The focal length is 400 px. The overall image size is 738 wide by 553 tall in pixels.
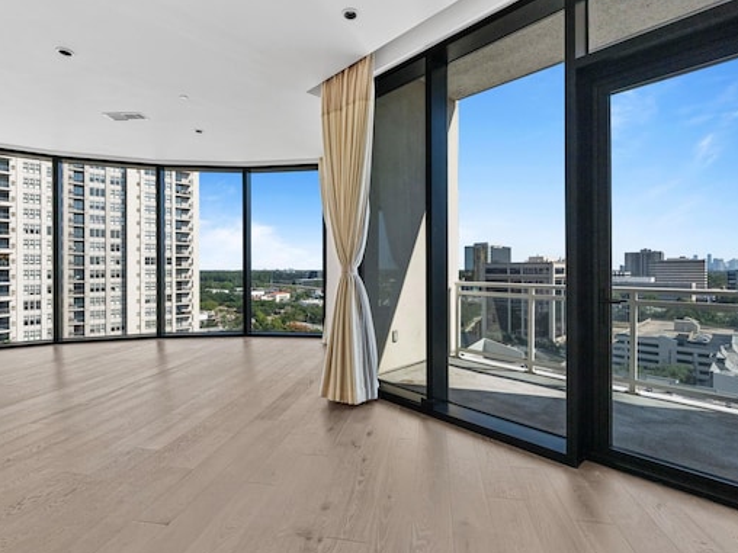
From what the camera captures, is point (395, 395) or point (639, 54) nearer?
point (639, 54)

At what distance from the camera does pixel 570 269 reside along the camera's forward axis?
2.12m

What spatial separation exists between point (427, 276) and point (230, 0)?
6.95 ft

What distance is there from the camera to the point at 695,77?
6.21ft

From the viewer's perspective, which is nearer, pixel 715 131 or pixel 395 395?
pixel 715 131

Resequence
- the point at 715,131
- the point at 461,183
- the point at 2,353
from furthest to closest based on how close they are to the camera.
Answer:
the point at 2,353, the point at 461,183, the point at 715,131

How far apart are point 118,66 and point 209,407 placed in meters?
2.70

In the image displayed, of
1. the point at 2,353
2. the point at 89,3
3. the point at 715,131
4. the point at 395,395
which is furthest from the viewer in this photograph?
the point at 2,353

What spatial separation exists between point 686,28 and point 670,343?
1.46m

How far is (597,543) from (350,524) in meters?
0.93

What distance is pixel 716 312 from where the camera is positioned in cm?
186

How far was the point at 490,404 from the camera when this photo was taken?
10.1 feet

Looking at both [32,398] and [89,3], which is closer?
[89,3]

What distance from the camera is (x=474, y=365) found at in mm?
4312

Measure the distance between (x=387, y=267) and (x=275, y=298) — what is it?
319cm

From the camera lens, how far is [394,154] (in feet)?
11.3

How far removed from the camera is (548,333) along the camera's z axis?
388cm

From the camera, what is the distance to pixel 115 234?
18.9 ft

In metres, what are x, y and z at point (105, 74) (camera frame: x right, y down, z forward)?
(-2.12, -1.63, 3.17)

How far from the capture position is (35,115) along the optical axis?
4035 millimetres

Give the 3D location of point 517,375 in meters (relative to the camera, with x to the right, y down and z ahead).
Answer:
(1.45, 0.96, 3.96)

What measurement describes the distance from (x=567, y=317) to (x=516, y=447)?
832mm

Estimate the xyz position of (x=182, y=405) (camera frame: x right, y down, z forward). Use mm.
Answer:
(-1423, 982, 3068)
